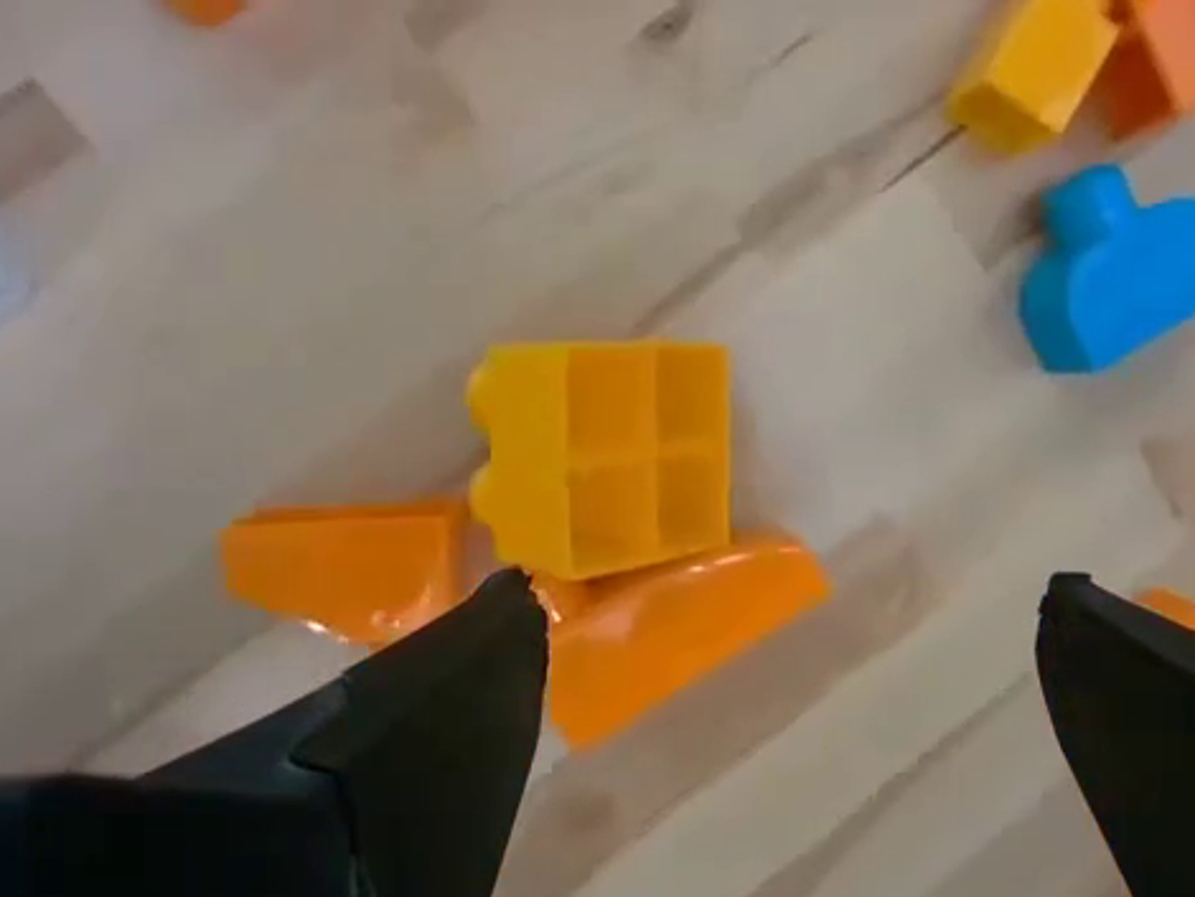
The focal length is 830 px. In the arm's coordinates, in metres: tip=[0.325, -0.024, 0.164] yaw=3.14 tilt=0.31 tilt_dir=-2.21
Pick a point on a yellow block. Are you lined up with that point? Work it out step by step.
Yellow block: pixel (608, 458)
Going straight down, the gripper lands at: (670, 485)
Error right in the picture ≈ -0.019 m
Error up in the picture ≈ 0.010 m
Picture right, in the arm's axes = (cos(yaw), sin(yaw)) = (cos(3.14), sin(3.14)) = (-1.000, 0.002)
Picture up, in the arm's axes = (-sin(yaw), cos(yaw)) = (-0.002, -1.000)
Move = error right × picture right + error up × picture up = -0.019 × (-1.000, 0.002) + 0.010 × (-0.002, -1.000) = (0.019, -0.010) m
New position = tip + move = (0.325, -0.024) + (0.019, -0.010) = (0.344, -0.034) m
Distance to move = √(0.019² + (-0.010)²) = 0.021 m
Lined up (within 0.02 m)? 0.021 ≥ 0.02, so no
